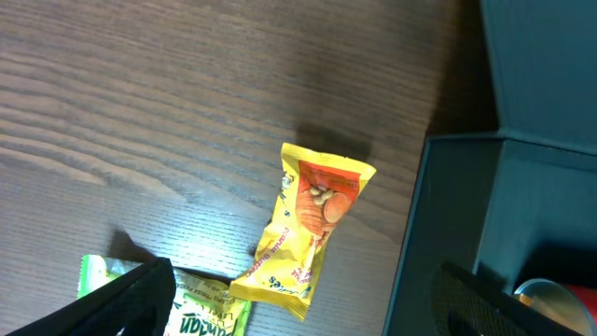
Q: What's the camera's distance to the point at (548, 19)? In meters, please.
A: 0.182 m
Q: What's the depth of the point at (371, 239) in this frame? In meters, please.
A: 0.237 m
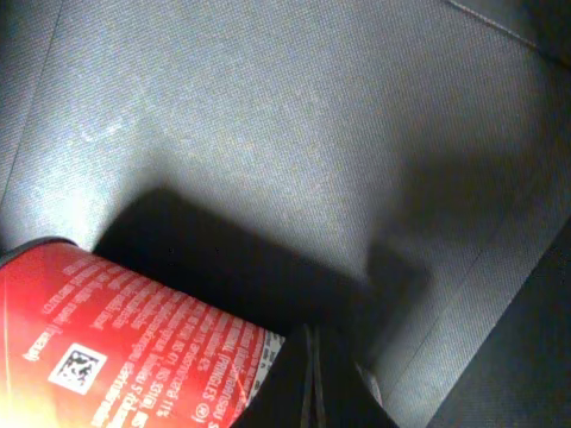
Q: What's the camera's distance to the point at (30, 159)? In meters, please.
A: 0.133 m
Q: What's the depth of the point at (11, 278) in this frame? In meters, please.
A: 0.095 m
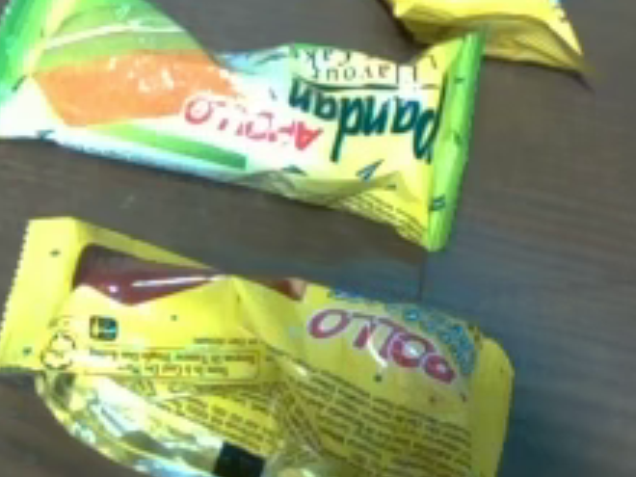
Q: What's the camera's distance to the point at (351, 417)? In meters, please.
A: 0.184 m
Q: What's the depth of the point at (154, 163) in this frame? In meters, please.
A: 0.231 m
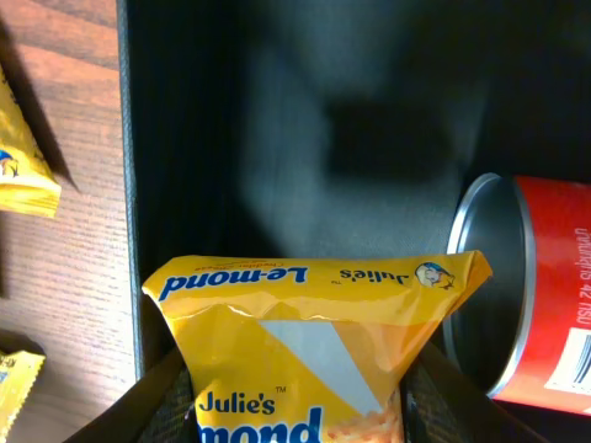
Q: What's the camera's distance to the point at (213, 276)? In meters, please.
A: 0.080 m
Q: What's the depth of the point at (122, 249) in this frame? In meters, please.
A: 0.184 m
